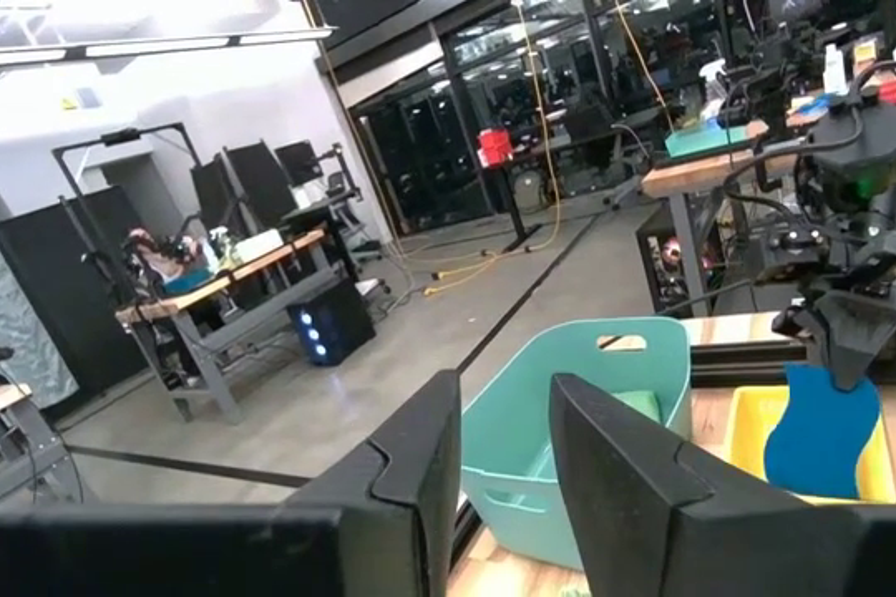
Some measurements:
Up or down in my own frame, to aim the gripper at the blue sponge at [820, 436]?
In the gripper's own frame, the vertical direction toward the blue sponge at [820, 436] is down.

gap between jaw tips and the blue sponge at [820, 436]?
Measured at the fingertips, my distance to the blue sponge at [820, 436] is 0.446 m.

